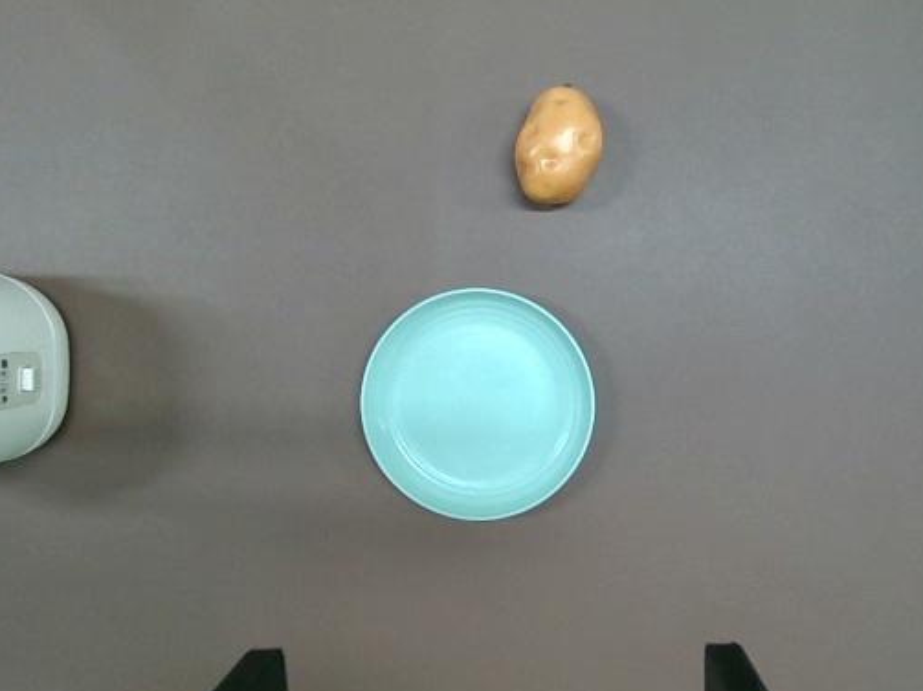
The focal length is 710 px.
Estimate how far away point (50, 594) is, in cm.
64.4
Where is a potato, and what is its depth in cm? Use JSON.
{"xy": [558, 143], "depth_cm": 54.5}
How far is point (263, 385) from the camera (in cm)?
62.2
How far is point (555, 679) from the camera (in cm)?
65.4
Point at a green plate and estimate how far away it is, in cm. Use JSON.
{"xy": [479, 405], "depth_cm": 61.4}
